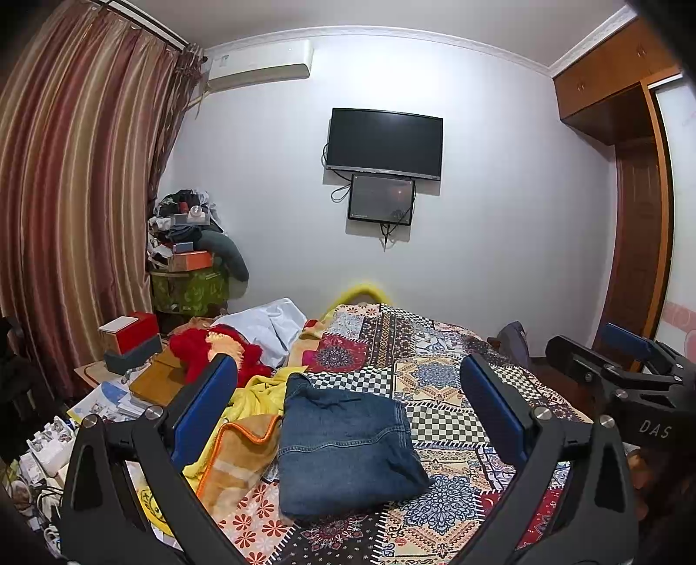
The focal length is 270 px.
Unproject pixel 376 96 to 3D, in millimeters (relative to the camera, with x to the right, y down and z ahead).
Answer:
(193, -1271, 1524)

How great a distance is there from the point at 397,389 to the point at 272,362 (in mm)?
469

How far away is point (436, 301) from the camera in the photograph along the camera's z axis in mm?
1778

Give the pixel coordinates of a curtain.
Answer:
(74, 209)

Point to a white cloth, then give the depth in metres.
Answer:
(270,326), 1.068 metres

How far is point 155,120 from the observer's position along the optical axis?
1.336 meters

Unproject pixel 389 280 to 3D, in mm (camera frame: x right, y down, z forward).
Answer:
(278, -1, 1785)

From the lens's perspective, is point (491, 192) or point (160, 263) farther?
point (491, 192)

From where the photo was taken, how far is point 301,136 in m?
1.642

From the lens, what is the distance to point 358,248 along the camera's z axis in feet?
5.788

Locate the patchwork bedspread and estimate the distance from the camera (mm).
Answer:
[440, 378], 620 mm

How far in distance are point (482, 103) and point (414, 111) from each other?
539 mm

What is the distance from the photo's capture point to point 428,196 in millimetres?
1641

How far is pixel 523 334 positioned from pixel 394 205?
1.301 m

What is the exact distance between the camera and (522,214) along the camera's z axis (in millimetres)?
1572

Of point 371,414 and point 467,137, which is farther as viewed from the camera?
point 467,137

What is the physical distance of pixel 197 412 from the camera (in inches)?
2.95

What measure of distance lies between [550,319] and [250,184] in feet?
8.364

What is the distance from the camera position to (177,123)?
1580mm
